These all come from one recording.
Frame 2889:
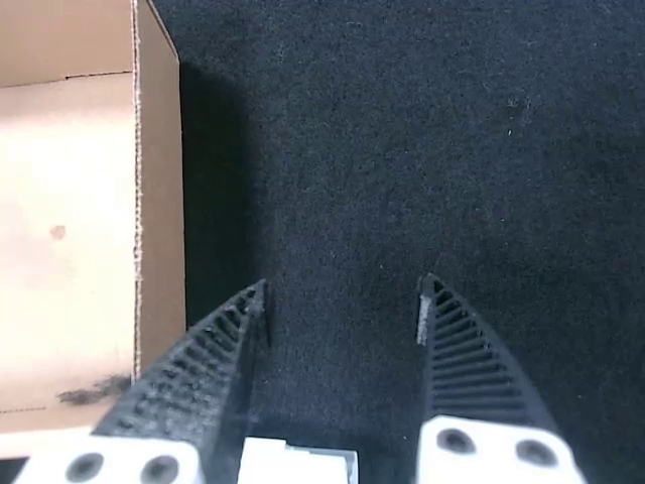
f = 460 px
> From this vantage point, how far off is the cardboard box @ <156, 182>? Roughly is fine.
161 millimetres
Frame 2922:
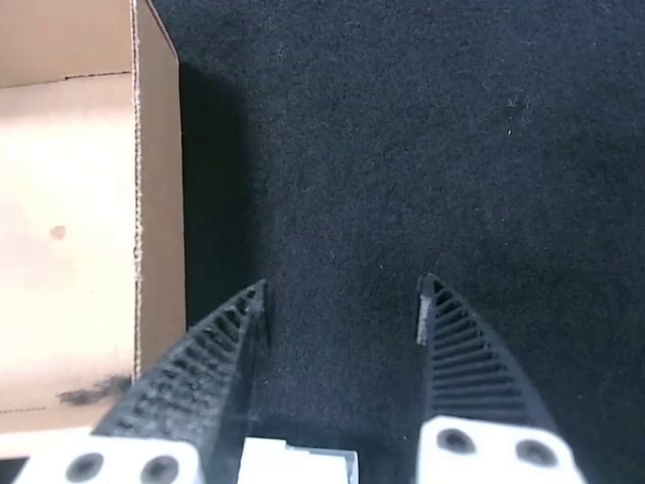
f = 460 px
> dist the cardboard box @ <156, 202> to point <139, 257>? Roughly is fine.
26 millimetres
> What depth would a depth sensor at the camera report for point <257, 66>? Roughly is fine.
202 millimetres
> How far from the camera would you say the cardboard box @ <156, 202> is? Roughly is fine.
159 millimetres
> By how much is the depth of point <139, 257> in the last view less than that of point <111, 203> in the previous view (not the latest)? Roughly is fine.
52 millimetres
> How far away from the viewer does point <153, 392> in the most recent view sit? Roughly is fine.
95 millimetres
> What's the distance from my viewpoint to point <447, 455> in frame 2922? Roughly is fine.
77 millimetres
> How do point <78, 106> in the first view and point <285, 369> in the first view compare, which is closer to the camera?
point <285, 369> in the first view
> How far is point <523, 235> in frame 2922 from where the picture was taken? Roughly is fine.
177 millimetres
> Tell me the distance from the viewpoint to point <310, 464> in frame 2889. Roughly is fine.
166 millimetres
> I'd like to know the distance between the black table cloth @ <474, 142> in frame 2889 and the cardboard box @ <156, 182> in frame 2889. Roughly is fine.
125 millimetres
